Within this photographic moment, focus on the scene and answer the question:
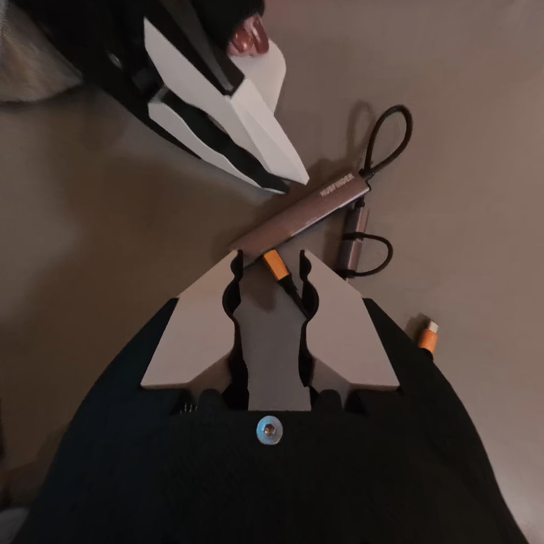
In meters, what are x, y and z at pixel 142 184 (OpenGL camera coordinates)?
(-0.100, 0.067, -0.176)

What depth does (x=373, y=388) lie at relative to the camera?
0.063 m

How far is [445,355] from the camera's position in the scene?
0.521 ft

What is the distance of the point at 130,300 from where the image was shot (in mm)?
167

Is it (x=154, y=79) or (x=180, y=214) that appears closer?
(x=154, y=79)

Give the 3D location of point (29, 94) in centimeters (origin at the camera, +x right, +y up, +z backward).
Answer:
(-19.0, 13.9, -17.8)

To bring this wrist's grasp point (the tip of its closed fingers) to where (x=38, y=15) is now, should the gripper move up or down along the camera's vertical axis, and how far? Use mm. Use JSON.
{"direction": "up", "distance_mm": 112}

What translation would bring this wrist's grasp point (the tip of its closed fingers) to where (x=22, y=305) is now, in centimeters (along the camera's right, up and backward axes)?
(-18.3, -3.8, -1.4)

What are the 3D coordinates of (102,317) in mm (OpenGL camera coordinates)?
(-123, -33, -165)

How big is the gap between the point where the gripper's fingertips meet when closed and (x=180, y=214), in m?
0.078

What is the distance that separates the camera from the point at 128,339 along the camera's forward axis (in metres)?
0.163

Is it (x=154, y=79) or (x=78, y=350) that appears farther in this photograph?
(x=78, y=350)

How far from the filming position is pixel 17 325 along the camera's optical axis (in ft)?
0.543

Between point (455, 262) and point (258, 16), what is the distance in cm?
19.2

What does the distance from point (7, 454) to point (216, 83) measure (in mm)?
265

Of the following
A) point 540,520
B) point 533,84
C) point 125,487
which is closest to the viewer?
point 125,487

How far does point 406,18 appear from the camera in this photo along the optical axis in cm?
18.8

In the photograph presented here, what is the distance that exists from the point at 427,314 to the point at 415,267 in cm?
3.5

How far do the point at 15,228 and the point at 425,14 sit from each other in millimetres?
368

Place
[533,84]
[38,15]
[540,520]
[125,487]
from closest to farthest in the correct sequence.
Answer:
[125,487] < [38,15] < [540,520] < [533,84]

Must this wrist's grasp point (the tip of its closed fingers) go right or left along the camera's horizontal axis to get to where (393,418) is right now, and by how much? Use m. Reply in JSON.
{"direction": "right", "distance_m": 0.030}

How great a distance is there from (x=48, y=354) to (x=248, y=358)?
0.469 ft

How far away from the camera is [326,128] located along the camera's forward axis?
17.9cm

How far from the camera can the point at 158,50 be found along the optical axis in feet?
0.328

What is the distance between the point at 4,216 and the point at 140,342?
20.1 centimetres

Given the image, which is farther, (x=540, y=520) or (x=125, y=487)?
(x=540, y=520)

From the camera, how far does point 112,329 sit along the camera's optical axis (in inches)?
6.47
